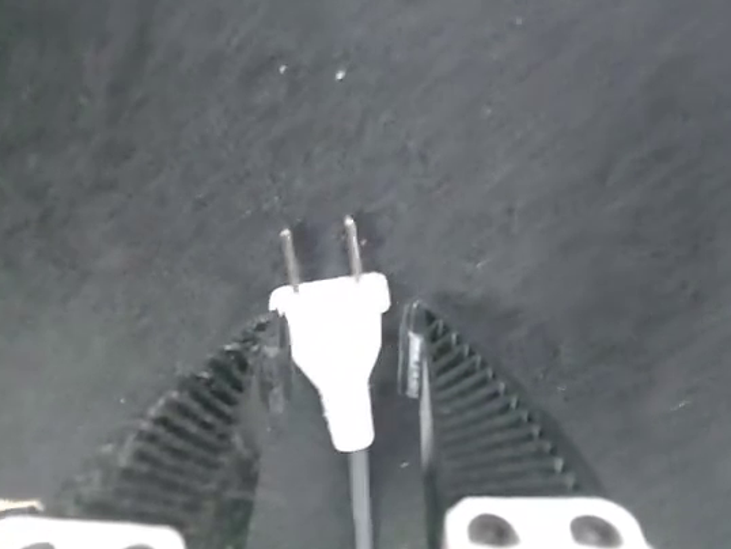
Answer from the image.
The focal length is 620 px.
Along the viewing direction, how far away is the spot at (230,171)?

12 cm.

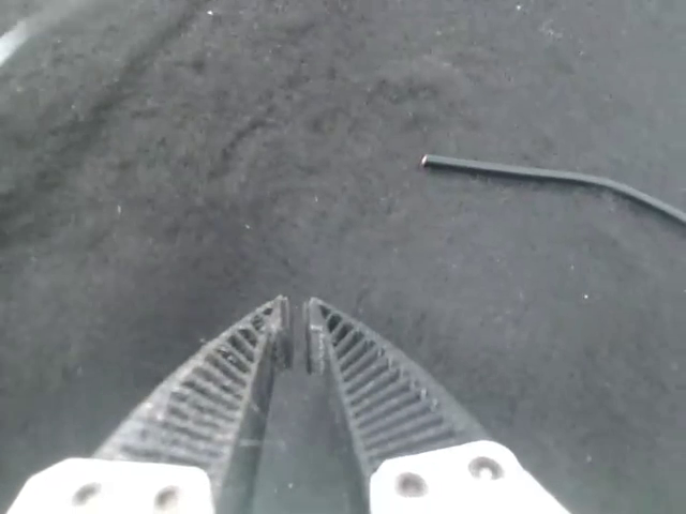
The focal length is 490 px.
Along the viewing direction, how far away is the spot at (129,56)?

18 cm.

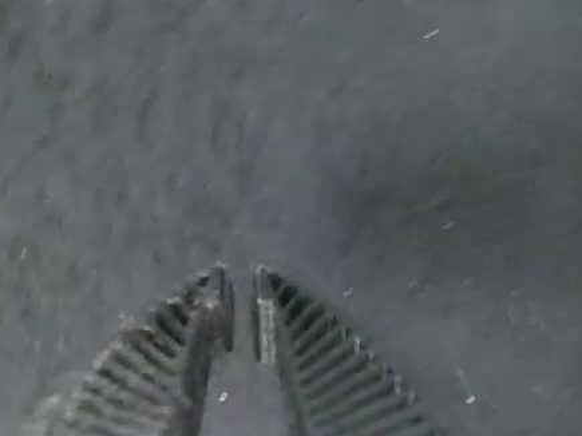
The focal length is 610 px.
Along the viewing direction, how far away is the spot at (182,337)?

10 cm.

